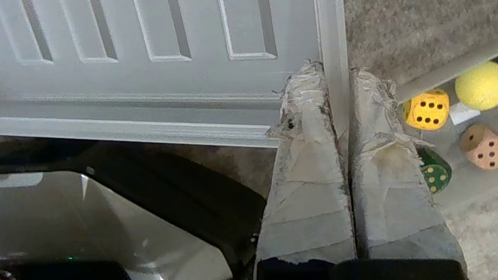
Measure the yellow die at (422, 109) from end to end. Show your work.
Actual span ≈ 6.1 cm
Opposite edges: (403, 109), (449, 109)
Apparent span = 449 − 403 = 46 px
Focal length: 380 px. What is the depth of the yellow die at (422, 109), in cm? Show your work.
Distance from the camera = focal length × actual span ÷ apparent span = 380 × 6.1 ÷ 46 = 50.4 cm
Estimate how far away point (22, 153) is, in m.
0.360
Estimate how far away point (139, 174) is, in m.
0.377
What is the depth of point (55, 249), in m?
0.363
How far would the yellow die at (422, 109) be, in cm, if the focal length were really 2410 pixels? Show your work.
Distance from the camera = focal length × actual span ÷ apparent span = 2410 × 6.1 ÷ 46 = 319.6 cm
